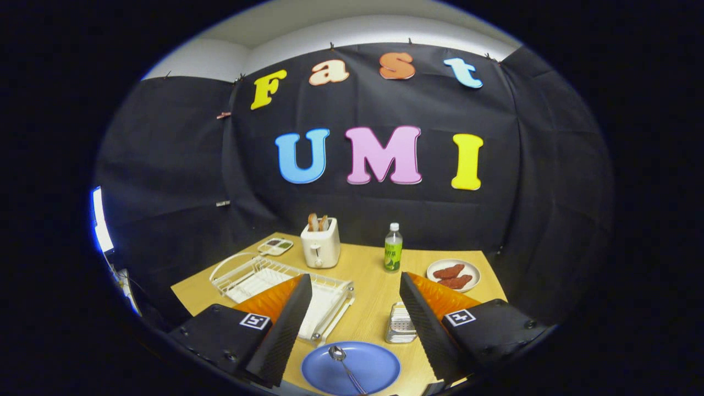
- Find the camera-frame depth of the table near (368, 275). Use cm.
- Somewhere near 58.3 cm.
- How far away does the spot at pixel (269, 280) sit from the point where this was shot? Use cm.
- It's about 52.7 cm away.
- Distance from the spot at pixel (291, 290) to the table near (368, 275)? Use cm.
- Close to 52.7 cm.
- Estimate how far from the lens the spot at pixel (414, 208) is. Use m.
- The spot at pixel (414, 208) sits about 0.784 m away.
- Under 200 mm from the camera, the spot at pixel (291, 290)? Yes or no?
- Yes
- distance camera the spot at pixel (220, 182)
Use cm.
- 85.2 cm.
